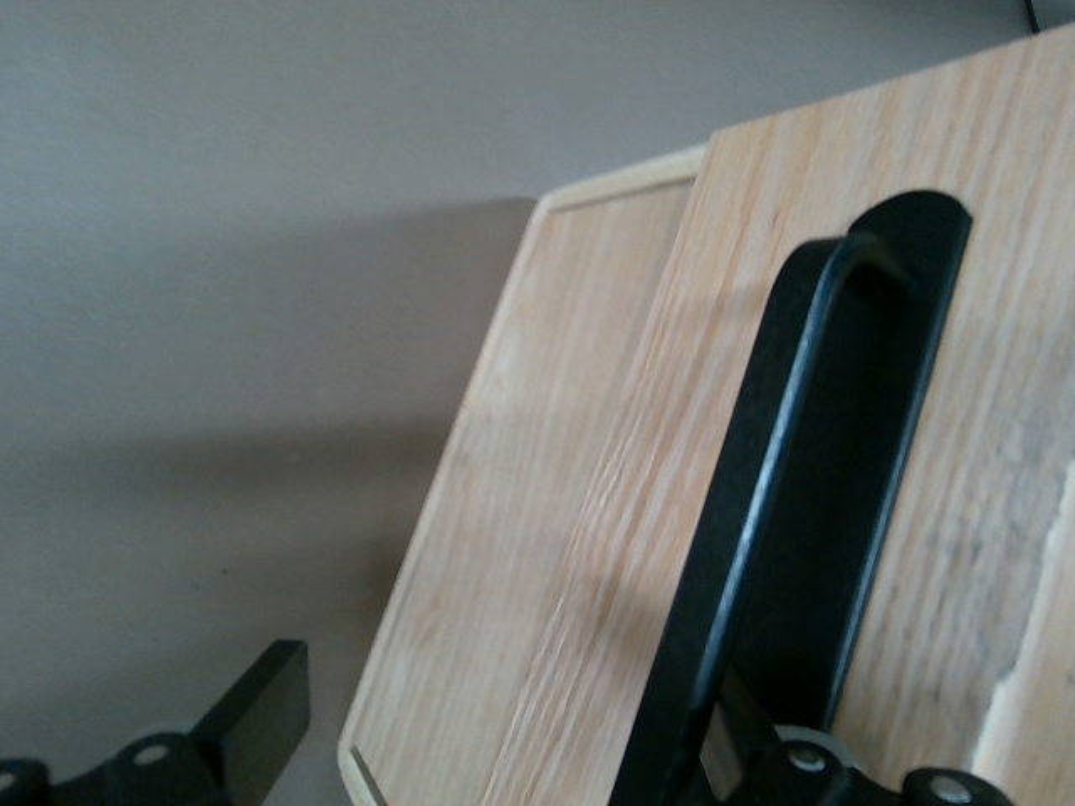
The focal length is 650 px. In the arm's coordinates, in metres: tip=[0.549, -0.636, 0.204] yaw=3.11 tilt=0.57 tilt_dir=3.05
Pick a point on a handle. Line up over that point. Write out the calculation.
Handle: pixel (790, 538)
Where the gripper would land: (493, 620)
Gap right in the picture ≈ 0.049 m
Gap up in the picture ≈ 0.028 m
Picture right, in the arm's axes = (cos(yaw), sin(yaw)) = (cos(3.11), sin(3.11)) = (-1.000, 0.032)
Picture up, in the arm's axes = (-sin(yaw), cos(yaw)) = (-0.032, -1.000)
Move = gap right × picture right + gap up × picture up = 0.049 × (-1.000, 0.032) + 0.028 × (-0.032, -1.000) = (-0.050, -0.026) m
Target = tip + move = (0.549, -0.636) + (-0.050, -0.026) = (0.499, -0.662) m
Distance to move = √((-0.050)² + (-0.026)²) = 0.056 m
Already lined up (within 0.02 m)? 0.056 ≥ 0.02, so no
